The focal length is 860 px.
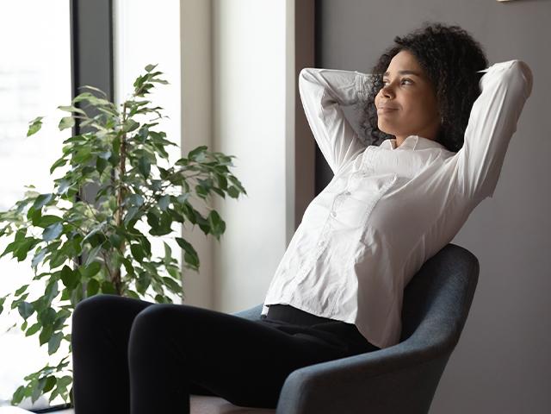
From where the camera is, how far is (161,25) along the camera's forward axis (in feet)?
10.7

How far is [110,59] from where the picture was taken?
3.38m

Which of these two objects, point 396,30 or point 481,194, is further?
point 396,30

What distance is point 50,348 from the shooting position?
2.57 meters

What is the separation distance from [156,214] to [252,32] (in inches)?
35.1

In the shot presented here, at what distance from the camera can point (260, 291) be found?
317 cm

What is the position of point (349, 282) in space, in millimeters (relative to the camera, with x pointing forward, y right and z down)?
(1887, 163, 165)

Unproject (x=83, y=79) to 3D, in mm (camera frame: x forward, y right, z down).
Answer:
(3361, -751, -496)

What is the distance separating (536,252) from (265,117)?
114 cm

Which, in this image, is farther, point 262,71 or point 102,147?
point 262,71

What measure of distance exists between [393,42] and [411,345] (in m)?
1.23

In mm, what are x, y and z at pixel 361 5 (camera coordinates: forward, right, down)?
(2756, 274, -643)

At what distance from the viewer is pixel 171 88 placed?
3.26 m

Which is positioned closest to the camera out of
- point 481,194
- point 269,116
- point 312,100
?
point 481,194

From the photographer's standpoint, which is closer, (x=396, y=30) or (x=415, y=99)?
(x=415, y=99)

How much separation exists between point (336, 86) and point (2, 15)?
1.42 m

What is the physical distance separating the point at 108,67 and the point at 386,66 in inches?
57.2

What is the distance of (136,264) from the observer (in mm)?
3238

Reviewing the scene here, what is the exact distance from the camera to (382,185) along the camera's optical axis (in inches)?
79.7

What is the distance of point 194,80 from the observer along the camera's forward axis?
129 inches

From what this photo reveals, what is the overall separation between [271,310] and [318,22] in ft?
4.12

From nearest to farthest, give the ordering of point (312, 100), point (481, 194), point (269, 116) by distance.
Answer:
1. point (481, 194)
2. point (312, 100)
3. point (269, 116)

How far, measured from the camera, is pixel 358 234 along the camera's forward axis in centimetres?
194
